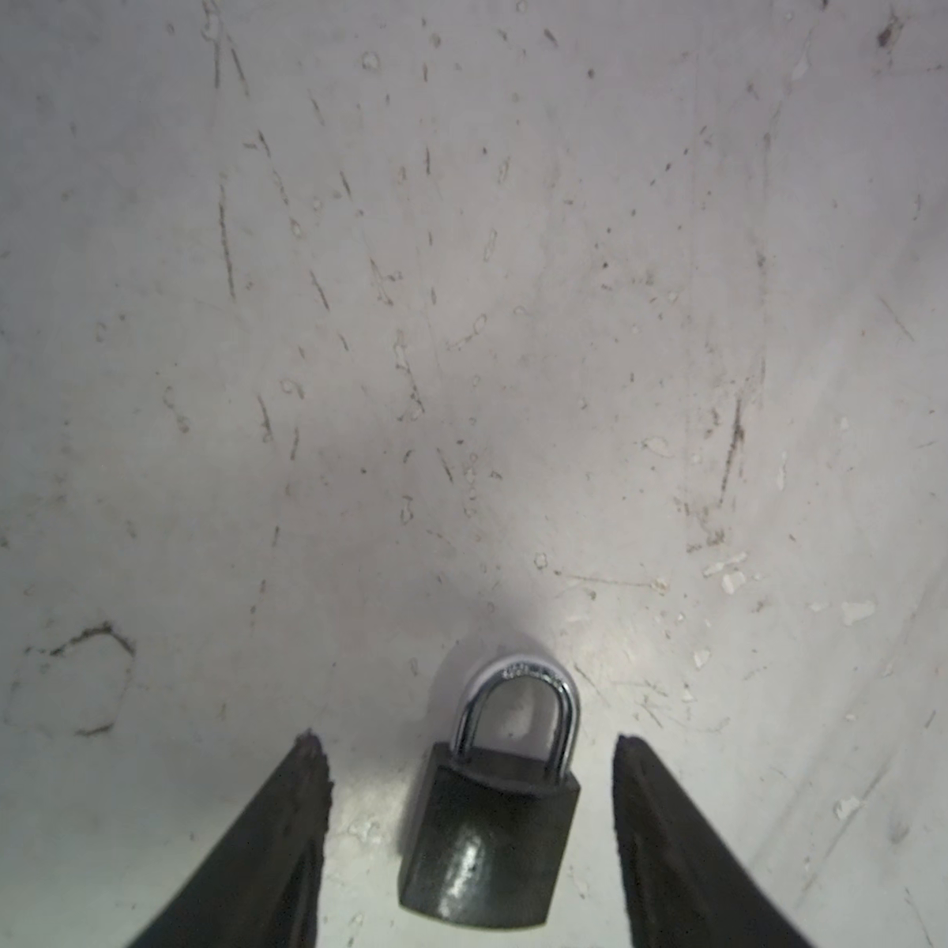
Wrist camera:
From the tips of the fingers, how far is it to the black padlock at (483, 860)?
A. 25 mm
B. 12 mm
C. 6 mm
A.

